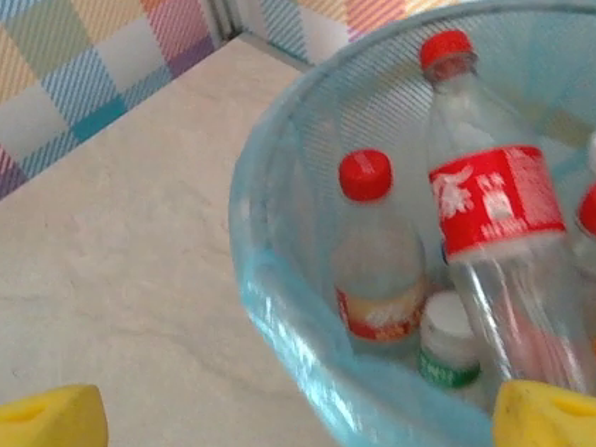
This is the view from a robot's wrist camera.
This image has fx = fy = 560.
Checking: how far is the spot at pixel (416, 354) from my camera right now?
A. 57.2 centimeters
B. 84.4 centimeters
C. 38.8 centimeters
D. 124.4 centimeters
C. 38.8 centimeters

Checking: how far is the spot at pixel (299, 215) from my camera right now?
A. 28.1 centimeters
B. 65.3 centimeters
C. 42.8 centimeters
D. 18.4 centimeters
A. 28.1 centimeters

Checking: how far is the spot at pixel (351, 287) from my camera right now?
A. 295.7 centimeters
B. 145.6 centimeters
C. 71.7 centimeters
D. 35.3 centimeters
D. 35.3 centimeters

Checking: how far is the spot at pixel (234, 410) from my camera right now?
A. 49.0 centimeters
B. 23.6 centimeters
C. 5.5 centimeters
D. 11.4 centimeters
A. 49.0 centimeters

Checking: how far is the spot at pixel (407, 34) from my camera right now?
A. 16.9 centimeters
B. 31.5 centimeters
B. 31.5 centimeters

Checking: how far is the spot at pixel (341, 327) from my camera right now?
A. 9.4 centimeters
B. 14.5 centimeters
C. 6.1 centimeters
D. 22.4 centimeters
D. 22.4 centimeters

